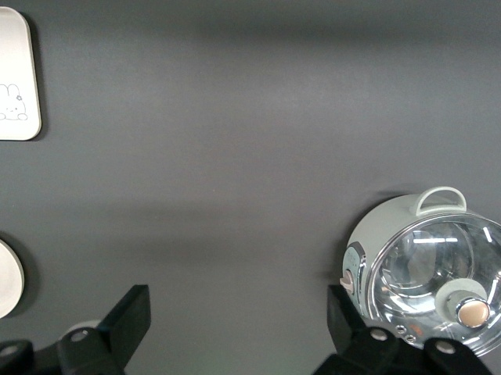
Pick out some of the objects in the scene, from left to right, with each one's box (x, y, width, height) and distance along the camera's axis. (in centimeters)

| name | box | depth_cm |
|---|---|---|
| white round plate | [0, 240, 24, 78] | 59.2 |
| white rectangular tray | [0, 7, 41, 134] | 53.7 |
| white electric cooking pot | [341, 187, 160, 168] | 52.7 |

